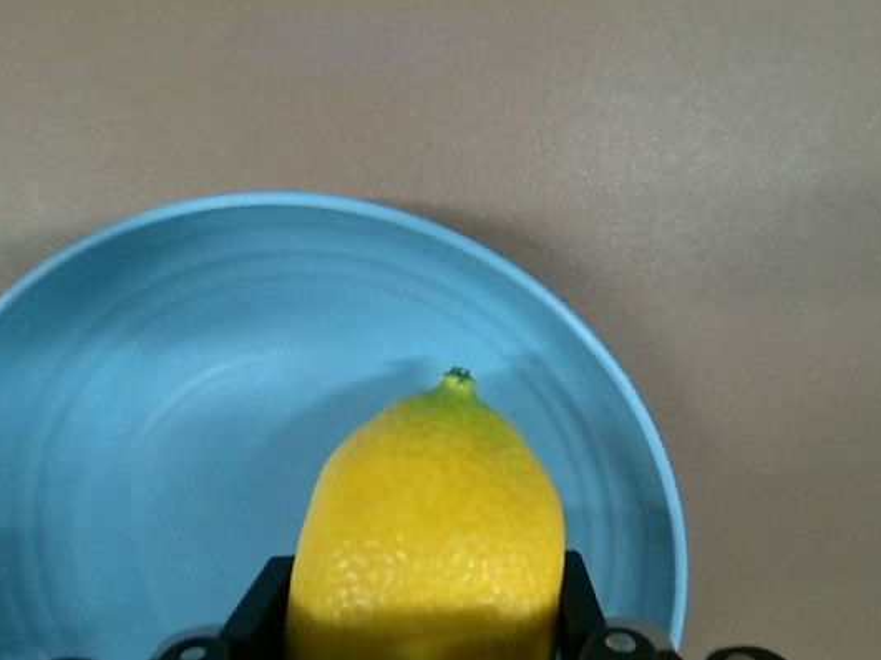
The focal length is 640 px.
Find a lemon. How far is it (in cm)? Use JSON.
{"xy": [427, 581], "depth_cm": 11.9}
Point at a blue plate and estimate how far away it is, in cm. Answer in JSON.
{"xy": [140, 415], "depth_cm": 17.5}
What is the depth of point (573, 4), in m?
0.164
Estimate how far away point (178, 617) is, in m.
0.184
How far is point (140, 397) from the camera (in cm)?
17.3
